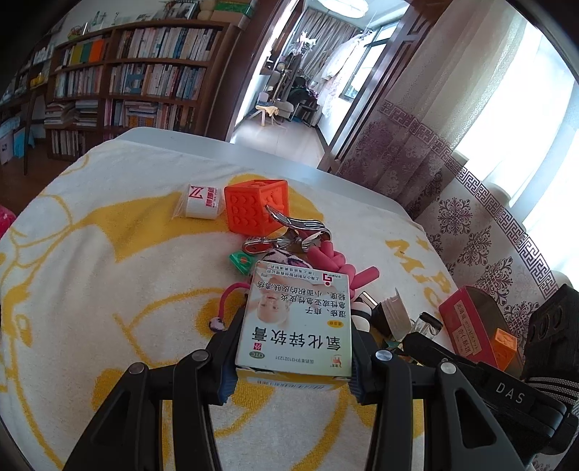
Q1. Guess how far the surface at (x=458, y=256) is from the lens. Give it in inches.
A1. 20.7 inches

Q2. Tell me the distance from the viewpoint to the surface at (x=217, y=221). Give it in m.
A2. 0.254 meters

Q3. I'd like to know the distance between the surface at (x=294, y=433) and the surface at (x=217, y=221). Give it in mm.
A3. 232 millimeters

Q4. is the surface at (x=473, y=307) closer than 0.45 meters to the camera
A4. Yes

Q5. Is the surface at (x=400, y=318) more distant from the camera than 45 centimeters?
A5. No

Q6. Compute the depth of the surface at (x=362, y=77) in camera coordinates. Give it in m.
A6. 2.388 meters

